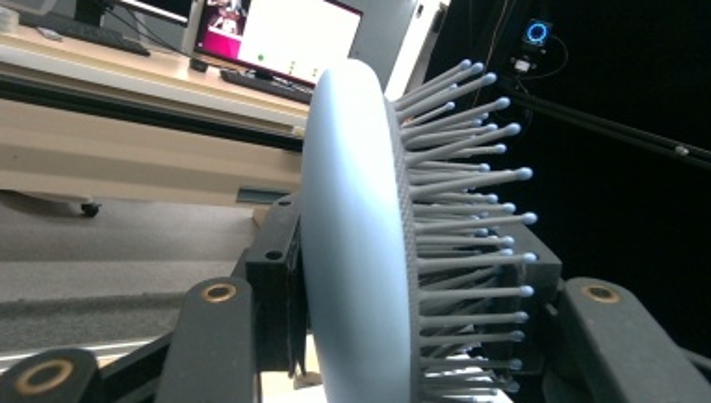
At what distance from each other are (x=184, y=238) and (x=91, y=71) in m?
0.914

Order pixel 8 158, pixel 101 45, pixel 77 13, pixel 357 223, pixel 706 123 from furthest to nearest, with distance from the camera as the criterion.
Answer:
pixel 77 13 > pixel 101 45 > pixel 8 158 > pixel 706 123 > pixel 357 223

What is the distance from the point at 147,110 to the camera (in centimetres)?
89.2

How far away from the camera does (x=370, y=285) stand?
0.068 meters

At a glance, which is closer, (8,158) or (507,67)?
(8,158)

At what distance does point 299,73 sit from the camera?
5.543 feet

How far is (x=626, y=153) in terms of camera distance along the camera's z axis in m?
1.082

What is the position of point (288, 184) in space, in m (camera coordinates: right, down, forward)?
(-0.261, -0.065, 1.565)

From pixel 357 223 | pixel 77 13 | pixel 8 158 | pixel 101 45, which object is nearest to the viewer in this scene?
pixel 357 223

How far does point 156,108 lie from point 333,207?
3.194ft

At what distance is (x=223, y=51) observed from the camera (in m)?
1.527

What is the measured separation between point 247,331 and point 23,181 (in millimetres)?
1403

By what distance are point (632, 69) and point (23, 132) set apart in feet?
5.441

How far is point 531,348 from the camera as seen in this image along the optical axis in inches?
3.21

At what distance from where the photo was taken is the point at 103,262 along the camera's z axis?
1.435 metres

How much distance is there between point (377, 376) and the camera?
68mm

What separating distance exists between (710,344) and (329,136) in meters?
1.234

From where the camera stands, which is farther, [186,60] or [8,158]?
[186,60]

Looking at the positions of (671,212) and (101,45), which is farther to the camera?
(101,45)

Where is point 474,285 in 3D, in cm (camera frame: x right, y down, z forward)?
(2.5, 1.7, 8.4)

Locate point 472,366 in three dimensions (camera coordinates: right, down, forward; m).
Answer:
(0.023, 0.032, 0.078)

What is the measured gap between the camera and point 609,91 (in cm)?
115.0

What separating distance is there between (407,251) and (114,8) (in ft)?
5.910
